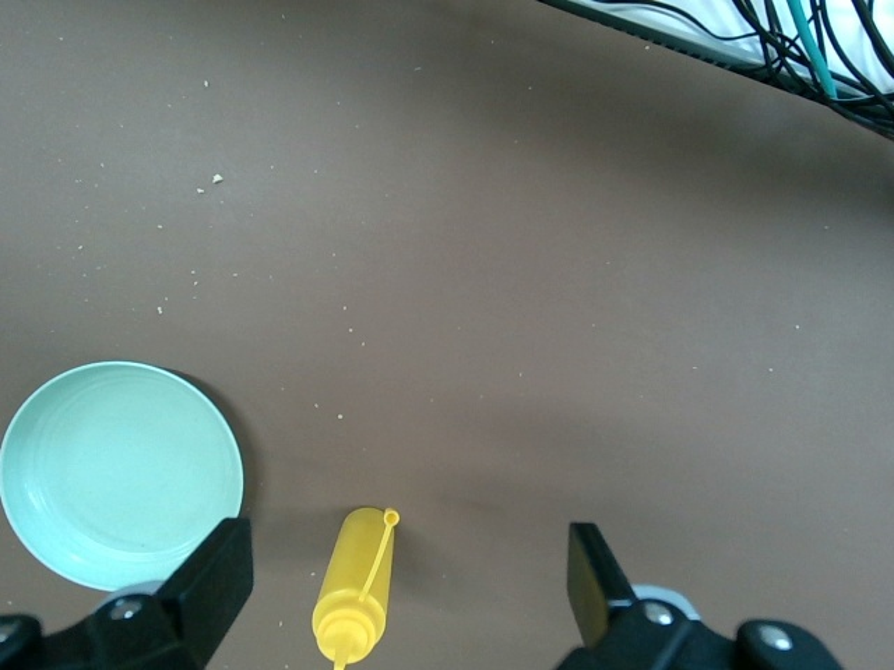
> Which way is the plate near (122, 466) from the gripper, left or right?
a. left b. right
a
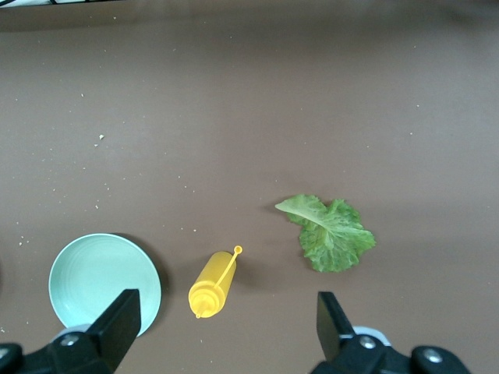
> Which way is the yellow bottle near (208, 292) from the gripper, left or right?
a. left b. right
a
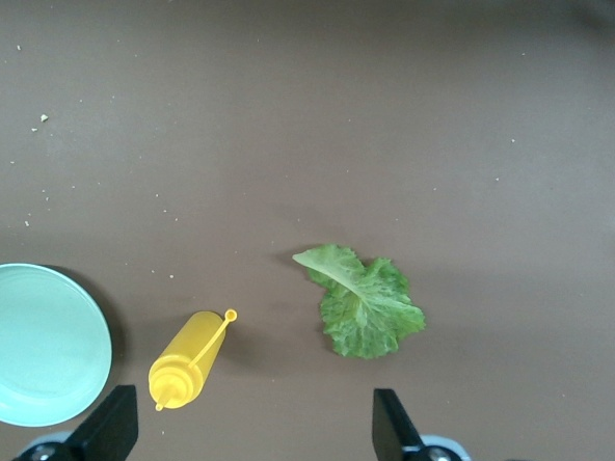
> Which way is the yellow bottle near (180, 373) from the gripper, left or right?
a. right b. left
b
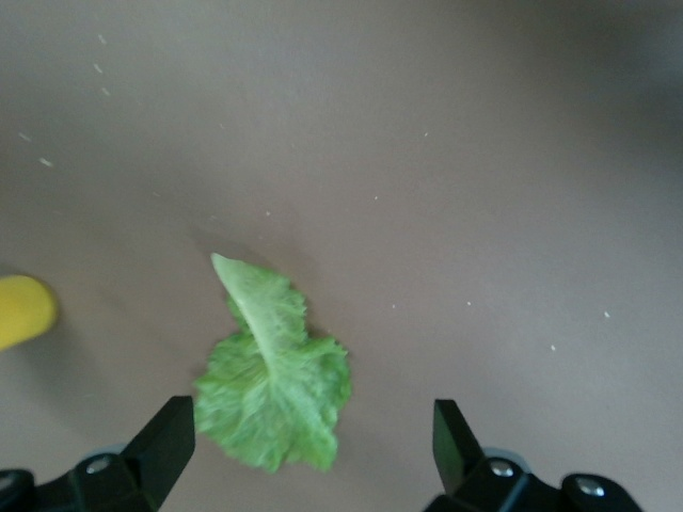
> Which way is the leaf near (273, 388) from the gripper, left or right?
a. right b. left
b
